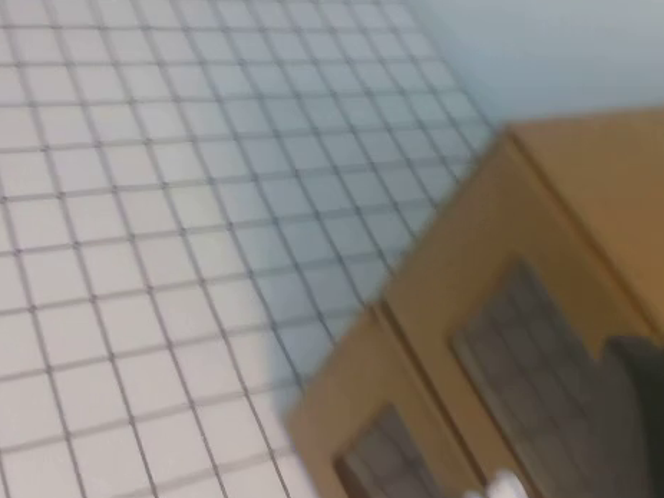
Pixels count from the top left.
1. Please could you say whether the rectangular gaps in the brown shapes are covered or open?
They look open, as grid lines can be seen through them.
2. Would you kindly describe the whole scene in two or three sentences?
A white surface covered in thin dark grid lines fills the left and middle of the view, with a soft shadow across part of it. On the right are tan-brown, box-like shapes with rectangular openings through which the grid can be seen. A blurry dark shape sits at the right edge, and a plain pale blue-grey area fills the top right corner.
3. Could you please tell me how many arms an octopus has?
An octopus has eight arms.
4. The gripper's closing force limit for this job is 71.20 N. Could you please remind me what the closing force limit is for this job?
71.20 N
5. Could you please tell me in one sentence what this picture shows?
It is a slightly blurry, tilted view of brown box-like objects with rectangular openings, next to a white surface marked with a dark grid.
6. Depth of point (360, 259) minus depth of point (314, 406)? Tell me briefly.
16.6 cm.
